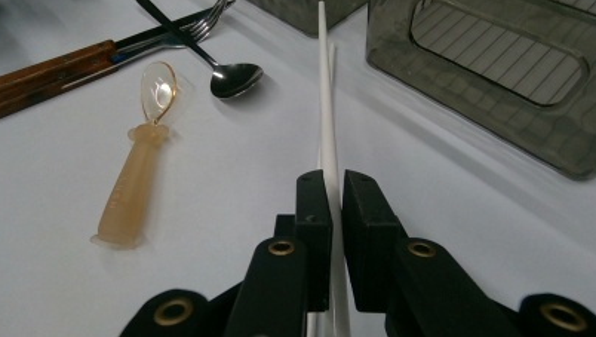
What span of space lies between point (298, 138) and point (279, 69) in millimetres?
65

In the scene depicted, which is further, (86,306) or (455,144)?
(455,144)

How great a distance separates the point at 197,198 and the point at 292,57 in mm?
124

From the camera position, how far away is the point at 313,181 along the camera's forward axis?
0.09 metres

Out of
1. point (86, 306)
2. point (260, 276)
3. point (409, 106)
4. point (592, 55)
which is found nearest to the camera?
point (260, 276)

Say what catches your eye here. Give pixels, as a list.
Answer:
- ribbed smoky bin (497, 76)

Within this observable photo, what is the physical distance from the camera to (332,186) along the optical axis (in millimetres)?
102

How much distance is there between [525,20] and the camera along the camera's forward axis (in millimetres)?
136

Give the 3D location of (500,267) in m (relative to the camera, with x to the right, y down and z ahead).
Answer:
(0.095, 0.047, 0.149)

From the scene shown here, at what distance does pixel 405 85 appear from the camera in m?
0.21

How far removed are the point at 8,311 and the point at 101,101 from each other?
0.14 m

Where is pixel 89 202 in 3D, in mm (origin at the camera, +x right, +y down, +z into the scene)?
(-124, 20, 192)

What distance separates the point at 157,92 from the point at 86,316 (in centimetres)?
14.9

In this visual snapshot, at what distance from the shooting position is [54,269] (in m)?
0.17

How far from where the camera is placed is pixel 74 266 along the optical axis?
17.1 cm

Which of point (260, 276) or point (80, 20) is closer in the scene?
point (260, 276)

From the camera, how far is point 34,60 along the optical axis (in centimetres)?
27.8

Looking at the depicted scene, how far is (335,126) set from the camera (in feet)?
0.66
